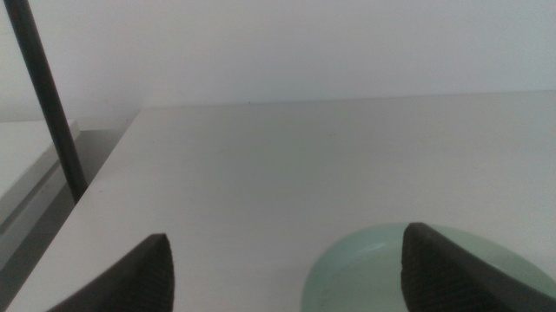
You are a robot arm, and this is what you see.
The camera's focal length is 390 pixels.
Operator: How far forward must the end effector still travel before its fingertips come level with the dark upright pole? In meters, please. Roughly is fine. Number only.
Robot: 0.27
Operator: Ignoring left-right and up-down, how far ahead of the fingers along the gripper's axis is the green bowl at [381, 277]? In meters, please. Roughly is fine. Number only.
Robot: 0.16
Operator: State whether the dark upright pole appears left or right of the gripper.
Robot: left
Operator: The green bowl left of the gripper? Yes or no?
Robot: No
